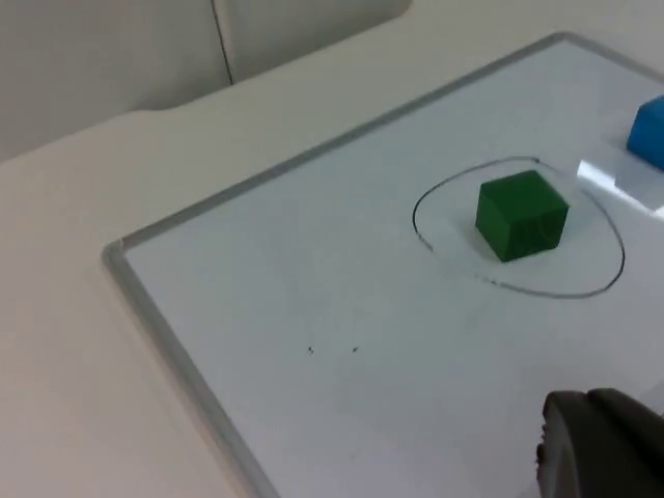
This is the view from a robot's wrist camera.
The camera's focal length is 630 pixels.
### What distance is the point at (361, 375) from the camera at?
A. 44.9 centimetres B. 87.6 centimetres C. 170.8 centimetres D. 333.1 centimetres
A

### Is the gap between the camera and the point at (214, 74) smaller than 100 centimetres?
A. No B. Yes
B

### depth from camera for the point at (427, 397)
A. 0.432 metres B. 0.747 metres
A

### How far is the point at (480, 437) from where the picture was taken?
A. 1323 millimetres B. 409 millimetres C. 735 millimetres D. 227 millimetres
B

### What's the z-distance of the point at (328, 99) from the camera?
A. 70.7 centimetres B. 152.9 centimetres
A

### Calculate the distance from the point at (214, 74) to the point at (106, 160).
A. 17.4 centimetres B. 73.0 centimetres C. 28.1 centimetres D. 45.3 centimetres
A

